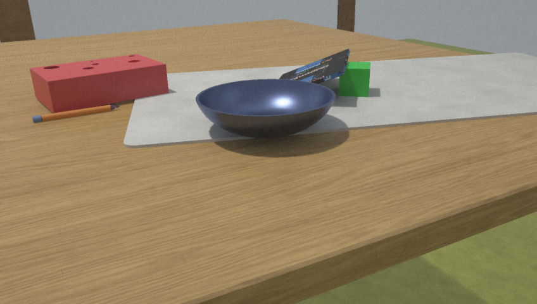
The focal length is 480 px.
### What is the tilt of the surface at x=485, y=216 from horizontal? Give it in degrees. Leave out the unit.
90

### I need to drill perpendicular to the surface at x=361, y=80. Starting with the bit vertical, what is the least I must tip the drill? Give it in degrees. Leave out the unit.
90

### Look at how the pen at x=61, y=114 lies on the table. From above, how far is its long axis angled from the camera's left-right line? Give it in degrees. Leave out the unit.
29

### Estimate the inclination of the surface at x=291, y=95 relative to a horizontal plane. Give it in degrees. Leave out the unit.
51

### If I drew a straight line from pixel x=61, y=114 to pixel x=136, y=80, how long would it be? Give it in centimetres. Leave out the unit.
10

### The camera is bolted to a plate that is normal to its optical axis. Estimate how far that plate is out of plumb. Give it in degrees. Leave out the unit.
22

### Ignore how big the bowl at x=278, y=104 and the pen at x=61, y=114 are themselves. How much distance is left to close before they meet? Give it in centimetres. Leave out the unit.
13

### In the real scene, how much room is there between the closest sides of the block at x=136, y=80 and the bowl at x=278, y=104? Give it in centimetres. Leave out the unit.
12

